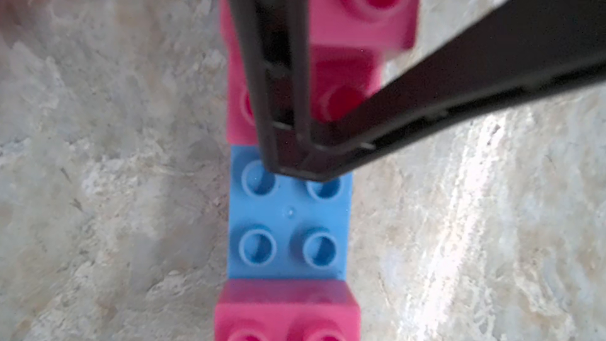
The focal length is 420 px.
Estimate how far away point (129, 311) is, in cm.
14.8
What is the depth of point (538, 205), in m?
0.15
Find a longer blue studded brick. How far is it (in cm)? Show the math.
Position in the image: (289, 218)
Edges: (229, 212), (349, 215)
Size in the image = √((349 - 229)² + (215 - 212)²) = 120 px
True size ≈ 3.0 cm
Distance from the camera = focal length · true size / size in the image = 420 · 3.0 / 120 = 10.5 cm
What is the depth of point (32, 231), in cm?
14.3
